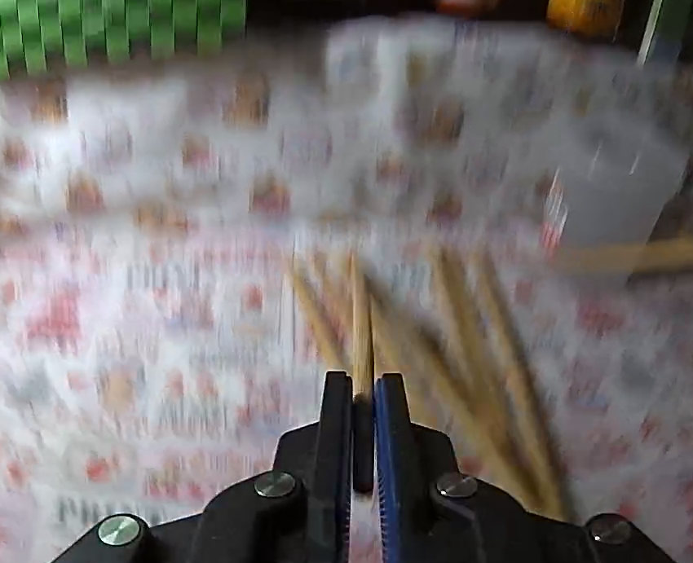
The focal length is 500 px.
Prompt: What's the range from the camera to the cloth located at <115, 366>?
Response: 25 cm

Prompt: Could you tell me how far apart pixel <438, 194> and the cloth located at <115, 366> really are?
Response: 25 cm

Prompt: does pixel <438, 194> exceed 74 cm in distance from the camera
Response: no

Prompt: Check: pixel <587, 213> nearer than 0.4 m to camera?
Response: yes

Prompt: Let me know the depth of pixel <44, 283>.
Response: 30 cm

